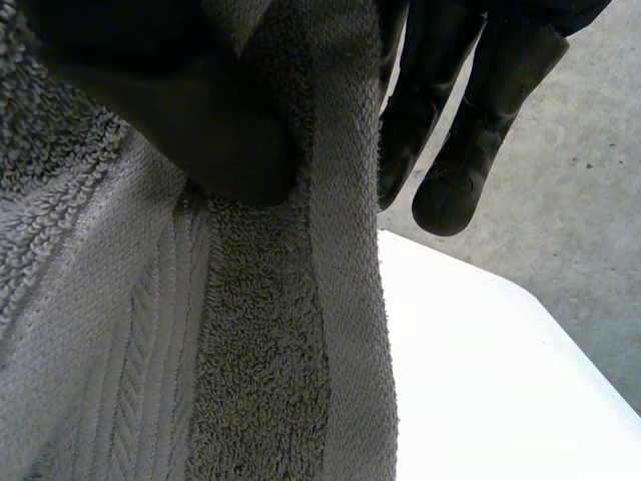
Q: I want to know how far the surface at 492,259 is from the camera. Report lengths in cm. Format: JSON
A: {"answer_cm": 65.0}
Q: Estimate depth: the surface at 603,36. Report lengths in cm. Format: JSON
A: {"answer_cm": 54.4}
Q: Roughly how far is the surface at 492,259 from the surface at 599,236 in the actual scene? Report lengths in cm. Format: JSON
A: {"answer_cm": 16.1}
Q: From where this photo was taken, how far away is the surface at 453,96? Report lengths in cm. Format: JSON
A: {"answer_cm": 59.3}
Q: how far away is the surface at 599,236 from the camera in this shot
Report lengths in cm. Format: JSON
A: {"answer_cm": 61.1}
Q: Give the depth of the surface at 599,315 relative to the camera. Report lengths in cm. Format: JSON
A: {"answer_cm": 64.1}
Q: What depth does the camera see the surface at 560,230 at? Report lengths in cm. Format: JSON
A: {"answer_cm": 61.9}
